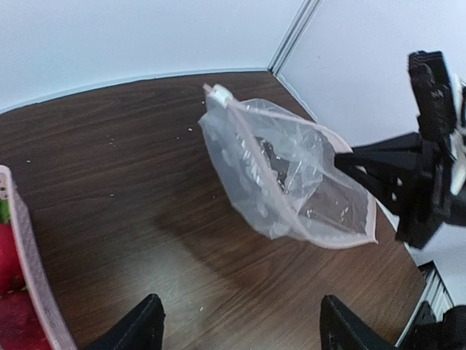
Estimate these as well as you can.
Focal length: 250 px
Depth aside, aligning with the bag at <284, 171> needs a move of 3.7 centimeters to the right and 0.7 centimeters up.
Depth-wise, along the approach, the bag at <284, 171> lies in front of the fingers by 13.5 centimeters.
